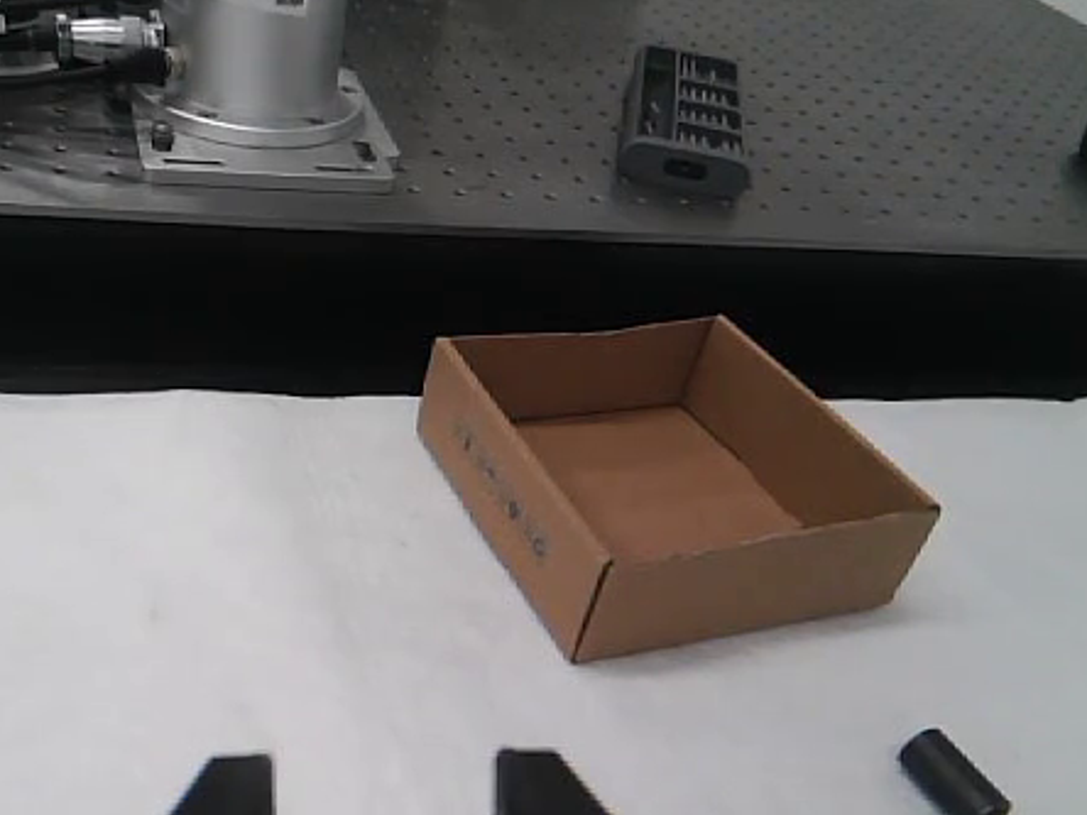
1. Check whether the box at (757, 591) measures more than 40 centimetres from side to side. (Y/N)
N
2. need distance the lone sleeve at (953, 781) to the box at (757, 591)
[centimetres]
9.0
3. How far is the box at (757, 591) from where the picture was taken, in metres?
0.450
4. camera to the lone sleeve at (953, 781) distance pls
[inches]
15.9
